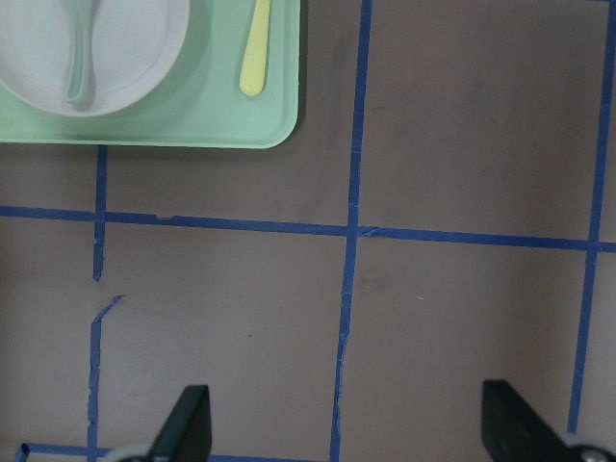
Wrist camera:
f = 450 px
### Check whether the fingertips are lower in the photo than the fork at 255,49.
Yes.

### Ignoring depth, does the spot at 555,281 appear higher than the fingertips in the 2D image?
Yes.

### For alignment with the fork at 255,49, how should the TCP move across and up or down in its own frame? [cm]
6.5 cm left / 20.1 cm up.

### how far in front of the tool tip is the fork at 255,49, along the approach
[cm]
27.8 cm.

